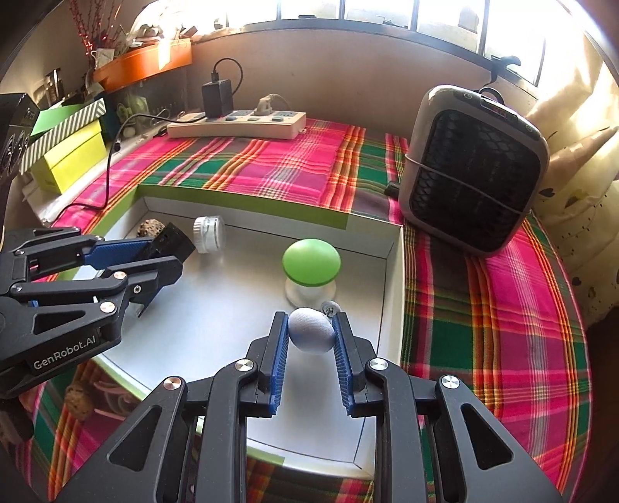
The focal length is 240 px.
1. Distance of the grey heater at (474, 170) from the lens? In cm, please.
approx. 13.4 cm
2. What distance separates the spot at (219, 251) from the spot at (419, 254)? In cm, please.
approx. 16.0 cm
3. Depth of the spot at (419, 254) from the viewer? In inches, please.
approx. 7.2 in
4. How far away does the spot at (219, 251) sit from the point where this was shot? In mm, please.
approx. 172 mm
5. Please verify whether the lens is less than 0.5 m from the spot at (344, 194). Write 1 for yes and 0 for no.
1
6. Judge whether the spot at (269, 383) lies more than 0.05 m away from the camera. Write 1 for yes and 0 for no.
1
